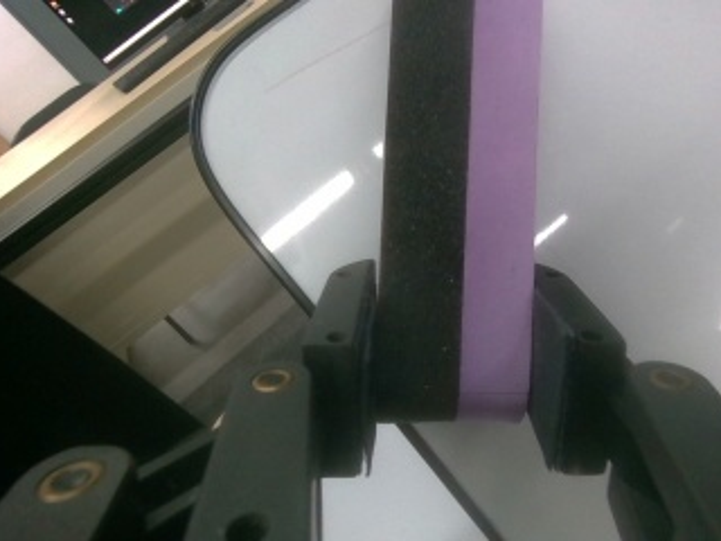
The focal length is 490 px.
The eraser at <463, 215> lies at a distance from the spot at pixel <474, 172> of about 0.008 m.
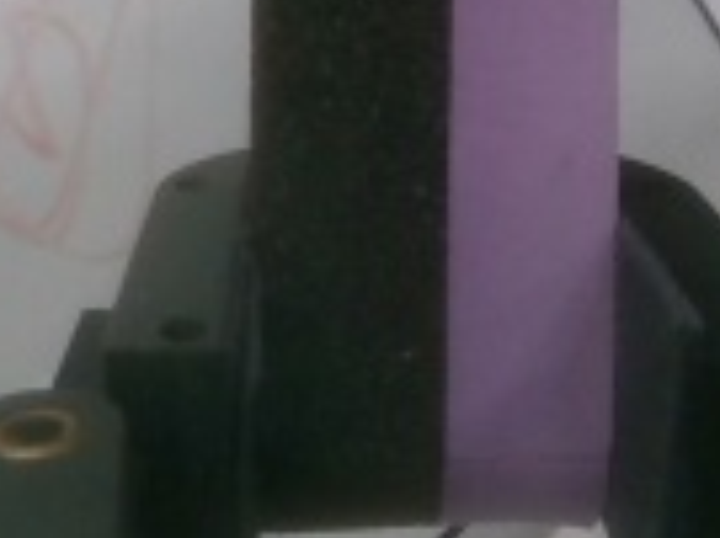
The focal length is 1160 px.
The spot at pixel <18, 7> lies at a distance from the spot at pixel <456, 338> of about 0.159 m.
